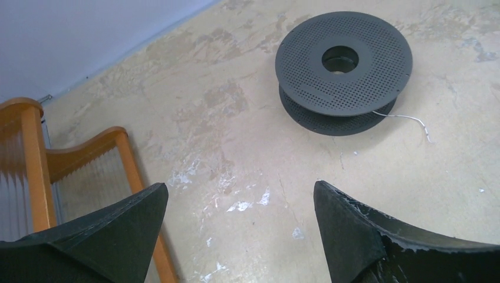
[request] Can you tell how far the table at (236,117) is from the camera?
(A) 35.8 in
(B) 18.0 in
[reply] B
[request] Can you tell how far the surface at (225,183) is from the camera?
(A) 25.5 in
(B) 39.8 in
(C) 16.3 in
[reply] C
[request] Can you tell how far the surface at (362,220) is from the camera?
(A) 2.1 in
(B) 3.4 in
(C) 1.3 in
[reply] B
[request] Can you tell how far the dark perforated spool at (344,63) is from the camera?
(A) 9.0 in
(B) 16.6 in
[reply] B
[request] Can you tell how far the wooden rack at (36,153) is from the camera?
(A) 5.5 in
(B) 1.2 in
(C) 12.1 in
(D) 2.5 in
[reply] C
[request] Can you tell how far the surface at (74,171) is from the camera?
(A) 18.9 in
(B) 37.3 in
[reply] A
